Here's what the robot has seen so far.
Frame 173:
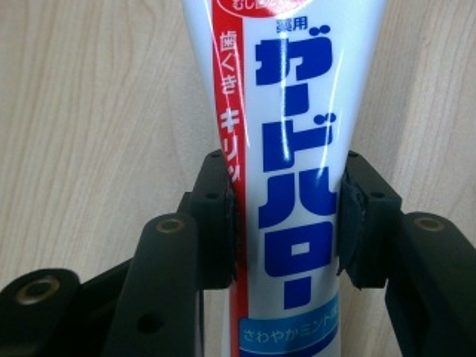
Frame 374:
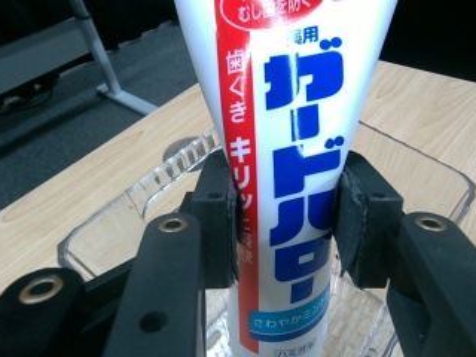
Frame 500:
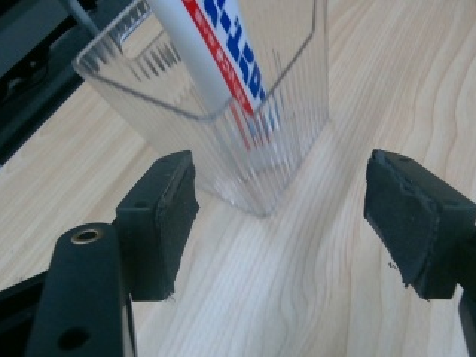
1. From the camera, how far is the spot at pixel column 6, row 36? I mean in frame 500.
128.3 cm.
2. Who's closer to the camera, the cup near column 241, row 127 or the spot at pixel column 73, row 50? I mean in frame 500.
Going with the cup near column 241, row 127.
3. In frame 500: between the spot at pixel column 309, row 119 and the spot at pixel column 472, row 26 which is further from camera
The spot at pixel column 472, row 26 is further away.
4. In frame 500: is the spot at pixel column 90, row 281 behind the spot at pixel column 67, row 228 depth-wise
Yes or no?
No.
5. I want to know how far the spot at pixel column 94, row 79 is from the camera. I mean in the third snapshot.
I'd estimate 16.3 cm.
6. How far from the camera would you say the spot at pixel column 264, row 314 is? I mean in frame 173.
9.0 cm, roughly.
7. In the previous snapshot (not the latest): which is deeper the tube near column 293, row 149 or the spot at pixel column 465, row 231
The spot at pixel column 465, row 231.
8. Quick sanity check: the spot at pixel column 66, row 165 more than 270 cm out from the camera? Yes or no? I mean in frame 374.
No.
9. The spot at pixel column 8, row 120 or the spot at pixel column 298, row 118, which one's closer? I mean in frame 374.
Should be the spot at pixel column 298, row 118.
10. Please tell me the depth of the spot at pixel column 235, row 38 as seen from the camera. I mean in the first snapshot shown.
Roughly 7.8 cm from the viewpoint.
